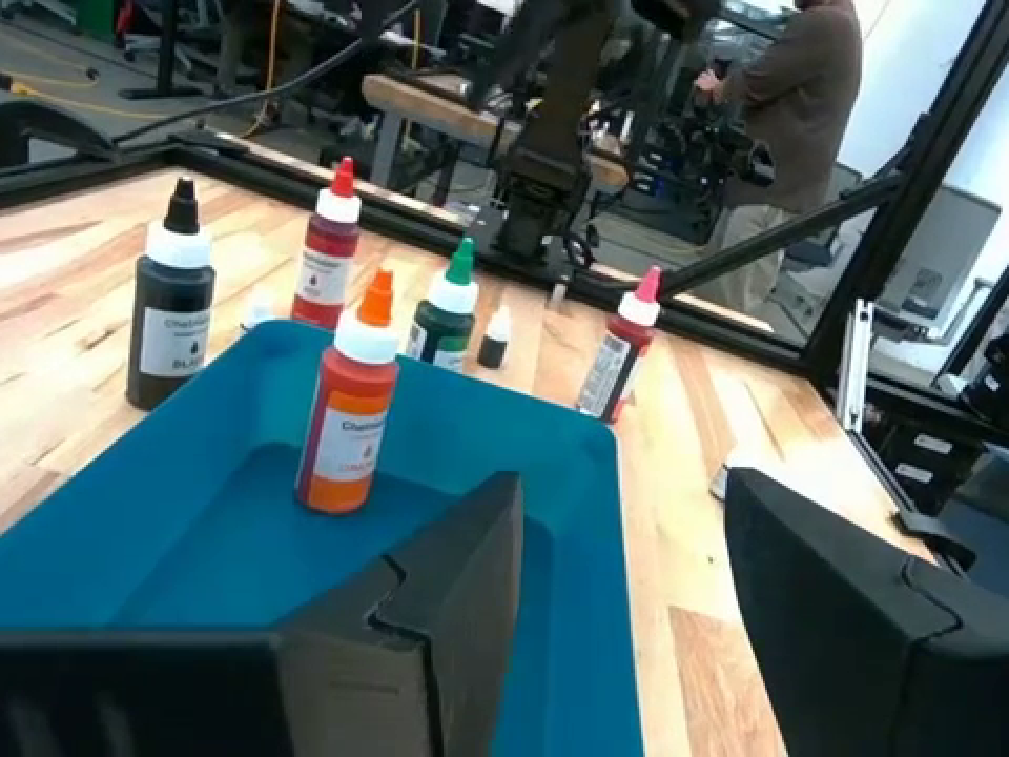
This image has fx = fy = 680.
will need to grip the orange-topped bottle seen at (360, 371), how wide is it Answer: Roughly 31 mm
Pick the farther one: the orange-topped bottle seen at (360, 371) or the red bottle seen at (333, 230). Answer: The red bottle
